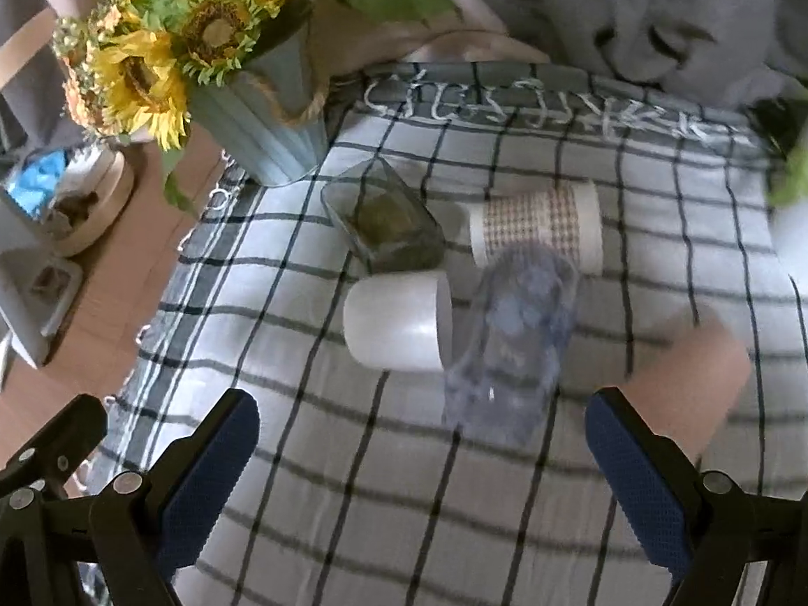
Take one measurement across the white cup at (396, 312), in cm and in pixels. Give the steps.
Physical span: about 6.4 cm
Edges: (394, 273), (401, 370)
Span in the image = sqrt((401 - 394)^2 + (370 - 273)^2) = 97 px
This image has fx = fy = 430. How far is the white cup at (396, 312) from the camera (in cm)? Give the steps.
Distance = focal length * physical span / span in the image = 430 * 6.4 / 97 = 28.4 cm
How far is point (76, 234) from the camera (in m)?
0.427
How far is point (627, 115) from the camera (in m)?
0.387
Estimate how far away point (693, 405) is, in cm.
19.8
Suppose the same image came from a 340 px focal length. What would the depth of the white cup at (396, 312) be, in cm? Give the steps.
Distance = focal length * physical span / span in the image = 340 * 6.4 / 97 = 22.4 cm
